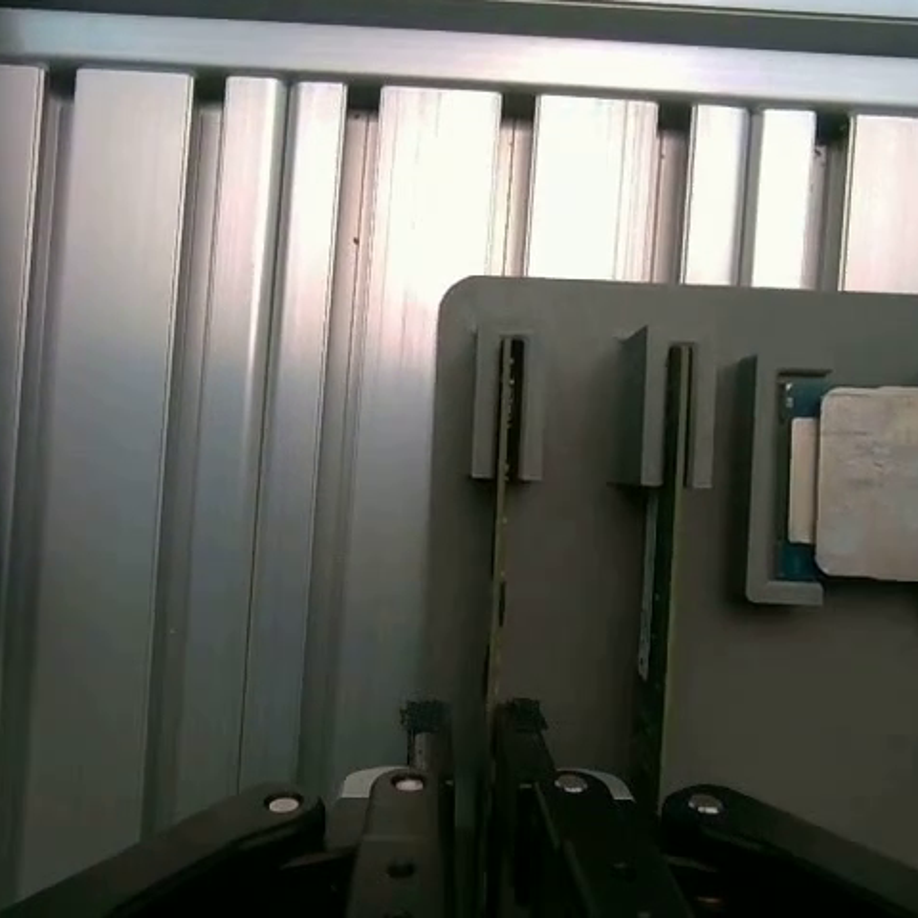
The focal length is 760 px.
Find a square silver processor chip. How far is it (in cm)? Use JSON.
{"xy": [899, 482], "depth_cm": 16.7}
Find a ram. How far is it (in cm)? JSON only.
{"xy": [494, 572], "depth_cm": 16.3}
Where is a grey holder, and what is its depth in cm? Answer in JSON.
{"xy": [576, 651], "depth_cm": 18.3}
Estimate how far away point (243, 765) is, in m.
0.191
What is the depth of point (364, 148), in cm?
19.6
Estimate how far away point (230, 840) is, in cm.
8.8
